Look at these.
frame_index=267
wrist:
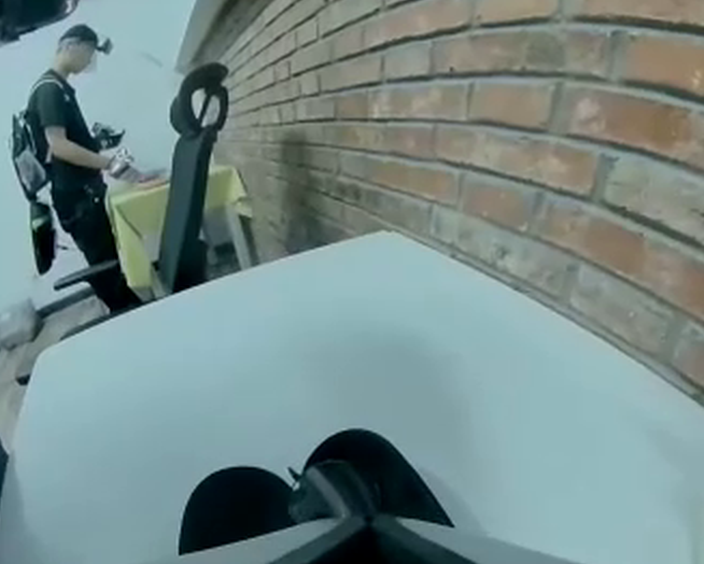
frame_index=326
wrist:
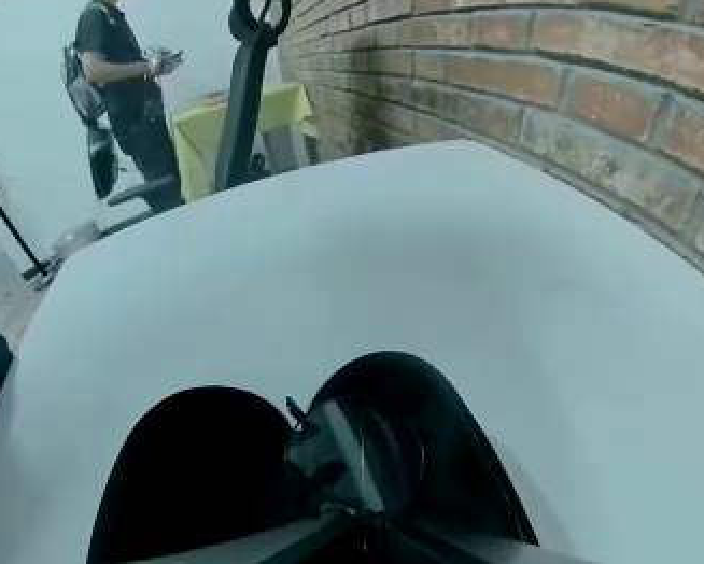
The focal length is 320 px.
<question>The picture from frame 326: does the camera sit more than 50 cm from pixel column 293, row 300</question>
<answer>no</answer>
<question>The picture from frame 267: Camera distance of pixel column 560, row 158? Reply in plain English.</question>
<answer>Pixel column 560, row 158 sits about 30.7 cm away.</answer>
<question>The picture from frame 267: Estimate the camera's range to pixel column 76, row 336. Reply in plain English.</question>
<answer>Around 37.9 cm.</answer>
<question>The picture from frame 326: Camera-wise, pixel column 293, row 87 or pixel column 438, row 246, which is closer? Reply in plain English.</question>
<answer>That would be pixel column 438, row 246.</answer>
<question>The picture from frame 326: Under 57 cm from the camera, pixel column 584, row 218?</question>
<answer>yes</answer>
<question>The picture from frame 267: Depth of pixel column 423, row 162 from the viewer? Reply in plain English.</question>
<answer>Maybe 50.2 cm.</answer>
